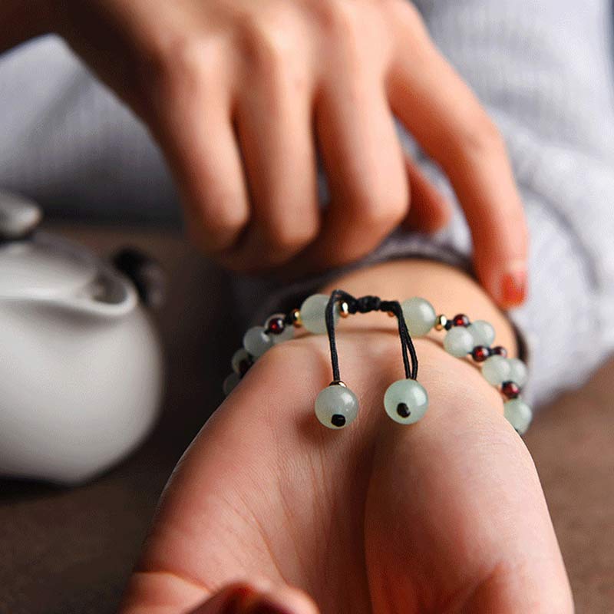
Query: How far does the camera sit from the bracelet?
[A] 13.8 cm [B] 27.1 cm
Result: [B] 27.1 cm
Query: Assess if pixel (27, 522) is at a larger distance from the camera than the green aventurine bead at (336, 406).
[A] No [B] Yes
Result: [B] Yes
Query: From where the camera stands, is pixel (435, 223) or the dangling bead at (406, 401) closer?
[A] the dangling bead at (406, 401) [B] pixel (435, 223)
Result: [A] the dangling bead at (406, 401)
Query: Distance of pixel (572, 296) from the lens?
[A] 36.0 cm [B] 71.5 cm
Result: [A] 36.0 cm
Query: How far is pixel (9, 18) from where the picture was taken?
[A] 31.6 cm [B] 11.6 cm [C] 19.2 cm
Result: [A] 31.6 cm
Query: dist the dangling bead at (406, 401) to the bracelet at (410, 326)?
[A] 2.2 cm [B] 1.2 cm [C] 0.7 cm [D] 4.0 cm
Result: [D] 4.0 cm
